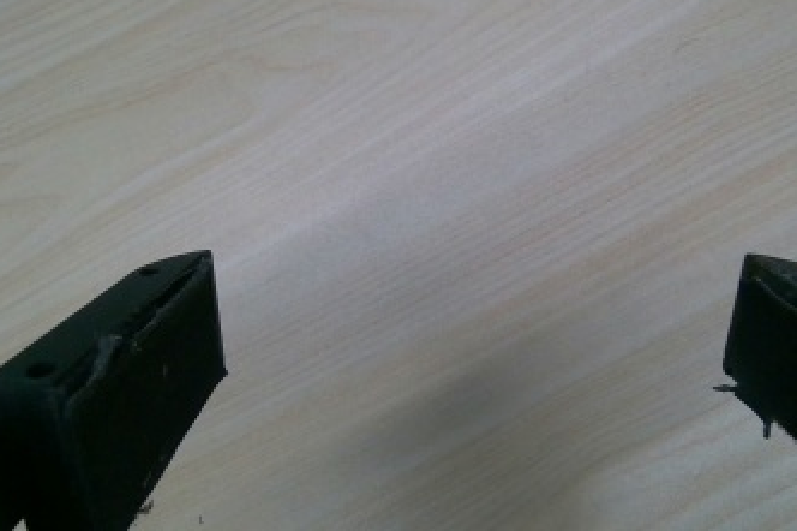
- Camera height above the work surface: 15.6 centimetres.
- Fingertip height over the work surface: 4.4 centimetres.
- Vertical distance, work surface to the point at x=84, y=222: 0.0 centimetres.
